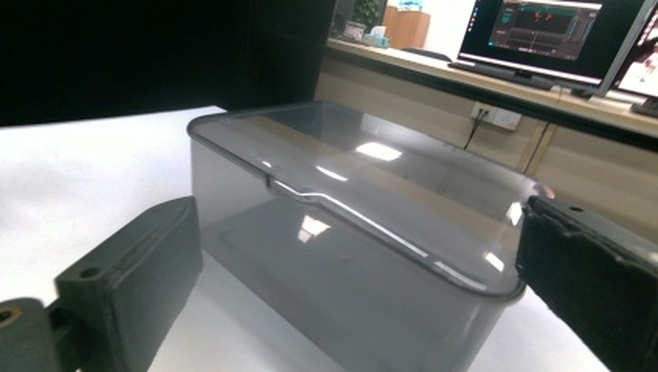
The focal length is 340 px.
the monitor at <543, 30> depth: 1.4 metres.
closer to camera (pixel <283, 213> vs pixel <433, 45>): Pixel <283, 213>.
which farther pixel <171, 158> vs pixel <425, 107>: Pixel <425, 107>.
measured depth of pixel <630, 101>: 1.3 metres.
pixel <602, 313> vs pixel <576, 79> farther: Pixel <576, 79>.
